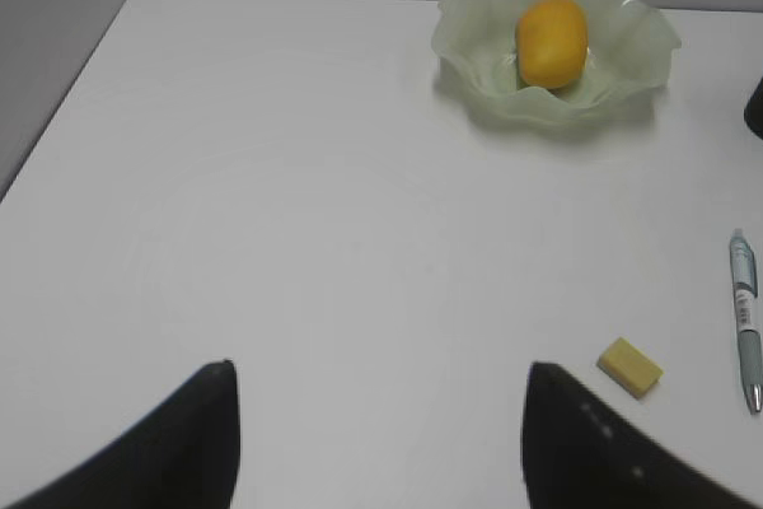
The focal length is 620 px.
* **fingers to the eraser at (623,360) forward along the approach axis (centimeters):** 23
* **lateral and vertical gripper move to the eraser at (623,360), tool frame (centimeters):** right 15; down 13
